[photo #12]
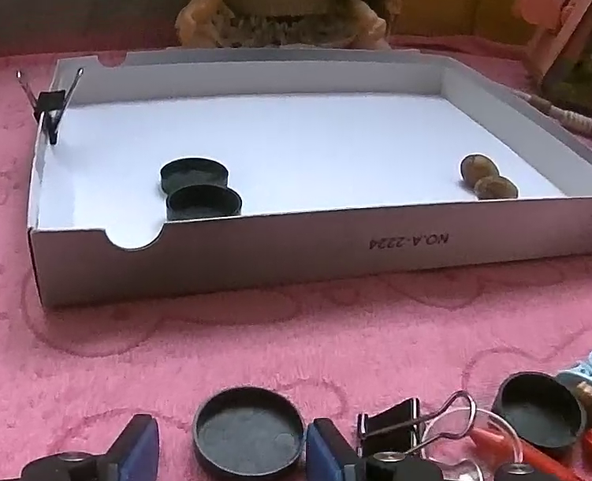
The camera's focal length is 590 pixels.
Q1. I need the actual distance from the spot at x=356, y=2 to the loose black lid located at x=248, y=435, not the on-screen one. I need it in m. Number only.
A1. 0.440

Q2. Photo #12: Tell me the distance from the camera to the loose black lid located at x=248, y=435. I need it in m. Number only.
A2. 0.168

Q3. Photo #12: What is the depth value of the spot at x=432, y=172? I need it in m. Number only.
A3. 0.345

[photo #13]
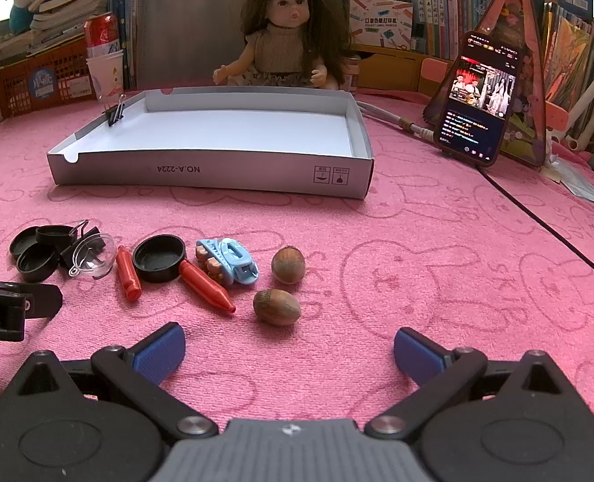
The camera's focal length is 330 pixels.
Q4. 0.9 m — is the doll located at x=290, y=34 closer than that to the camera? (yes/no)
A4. Yes.

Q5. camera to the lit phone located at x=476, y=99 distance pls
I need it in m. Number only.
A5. 0.324

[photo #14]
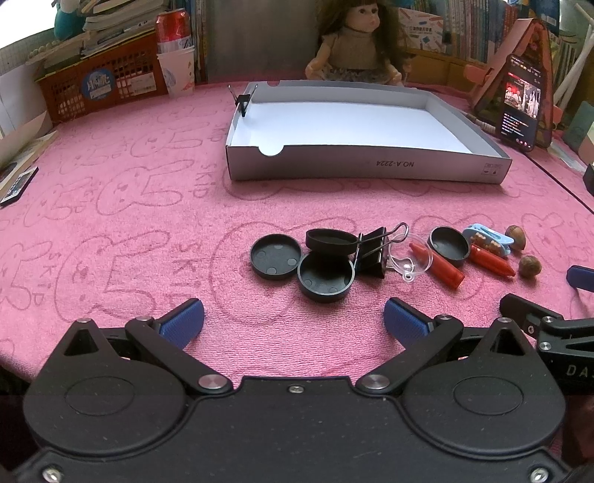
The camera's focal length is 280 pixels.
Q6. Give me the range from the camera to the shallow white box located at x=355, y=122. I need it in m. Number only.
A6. 0.344

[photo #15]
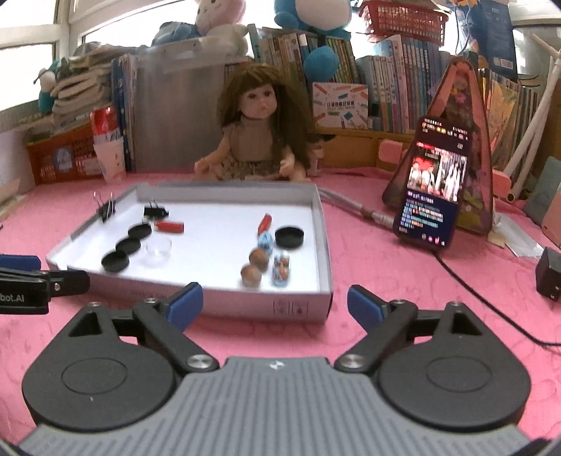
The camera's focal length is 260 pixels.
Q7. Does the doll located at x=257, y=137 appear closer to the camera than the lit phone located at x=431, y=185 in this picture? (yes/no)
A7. No.

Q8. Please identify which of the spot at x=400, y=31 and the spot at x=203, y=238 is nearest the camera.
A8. spot at x=203, y=238

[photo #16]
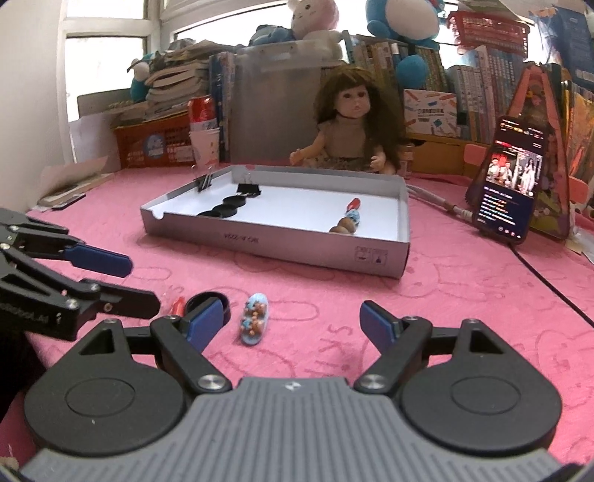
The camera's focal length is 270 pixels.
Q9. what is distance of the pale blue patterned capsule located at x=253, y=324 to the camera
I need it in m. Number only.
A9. 0.174

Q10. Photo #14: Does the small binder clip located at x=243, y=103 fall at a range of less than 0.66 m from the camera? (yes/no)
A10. Yes.

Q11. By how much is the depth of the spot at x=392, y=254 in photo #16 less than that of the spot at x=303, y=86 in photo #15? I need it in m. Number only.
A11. 0.255

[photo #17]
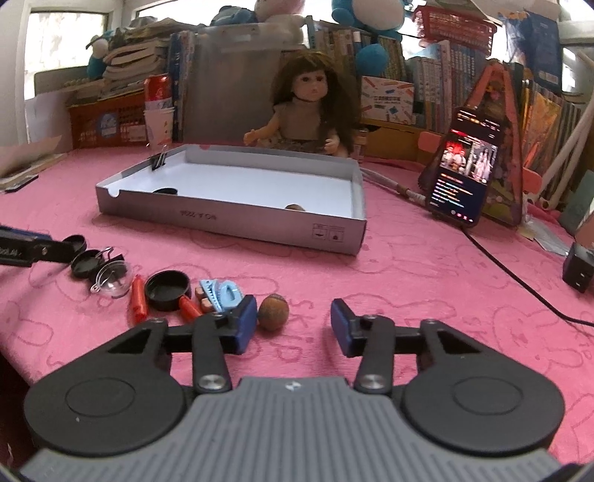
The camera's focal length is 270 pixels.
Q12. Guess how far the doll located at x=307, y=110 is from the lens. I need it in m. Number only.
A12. 0.496

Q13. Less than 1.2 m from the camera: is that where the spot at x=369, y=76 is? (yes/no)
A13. Yes.

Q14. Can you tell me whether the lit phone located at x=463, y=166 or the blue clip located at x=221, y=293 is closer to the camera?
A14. blue clip

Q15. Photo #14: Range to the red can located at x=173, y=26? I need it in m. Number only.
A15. 0.360

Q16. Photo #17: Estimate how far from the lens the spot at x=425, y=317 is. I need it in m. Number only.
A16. 0.182

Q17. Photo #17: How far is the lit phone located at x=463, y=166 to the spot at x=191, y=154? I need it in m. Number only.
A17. 0.445

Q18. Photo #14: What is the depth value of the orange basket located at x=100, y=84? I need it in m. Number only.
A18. 0.457

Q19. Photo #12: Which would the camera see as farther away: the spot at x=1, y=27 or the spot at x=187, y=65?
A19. spot at x=1, y=27

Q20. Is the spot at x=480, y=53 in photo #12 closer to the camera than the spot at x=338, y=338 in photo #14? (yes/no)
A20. No.

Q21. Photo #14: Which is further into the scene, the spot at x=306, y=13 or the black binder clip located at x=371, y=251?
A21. spot at x=306, y=13

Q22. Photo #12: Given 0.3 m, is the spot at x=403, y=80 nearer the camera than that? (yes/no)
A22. No.

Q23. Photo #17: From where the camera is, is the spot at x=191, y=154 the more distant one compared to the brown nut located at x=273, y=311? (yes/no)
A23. Yes.

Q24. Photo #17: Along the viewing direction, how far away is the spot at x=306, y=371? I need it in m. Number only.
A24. 0.143

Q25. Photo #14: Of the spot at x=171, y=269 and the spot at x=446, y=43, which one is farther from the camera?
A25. spot at x=446, y=43

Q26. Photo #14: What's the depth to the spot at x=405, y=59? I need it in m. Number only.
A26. 0.451

